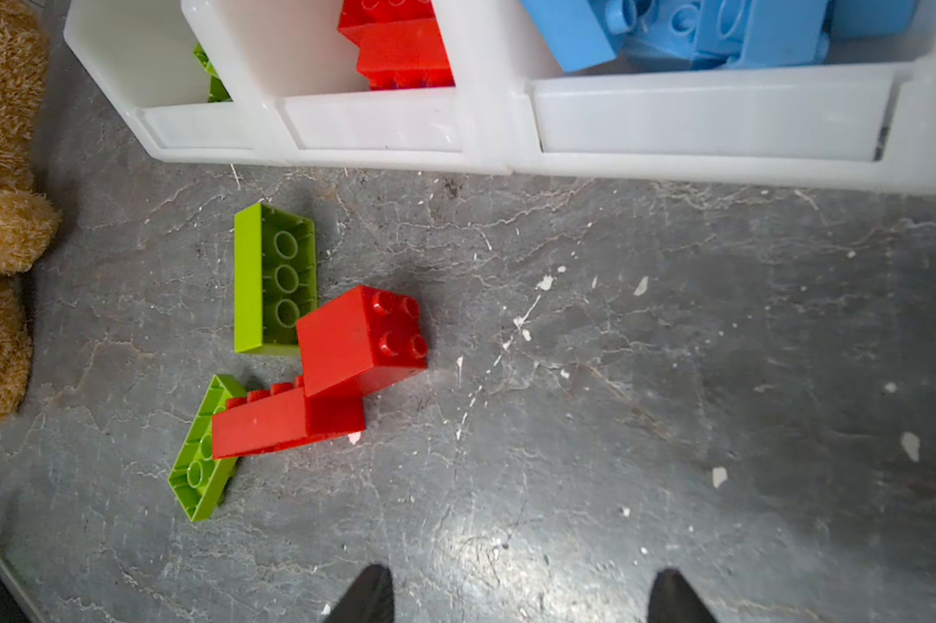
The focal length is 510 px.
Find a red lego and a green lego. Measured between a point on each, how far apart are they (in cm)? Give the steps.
Red lego: at (363, 347), depth ≈ 19.3 cm
Green lego: at (276, 293), depth ≈ 23.9 cm
Difference in the image plane ≈ 5.9 cm
Depth difference = 23.9 − 19.3 = 4.6 cm
Distance = √(difference in the image plane² + depth difference²) = √(5.9² + 4.6²) = 7.5 cm
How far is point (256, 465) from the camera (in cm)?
26.1
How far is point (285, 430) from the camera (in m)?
0.210
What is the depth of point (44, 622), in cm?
34.2
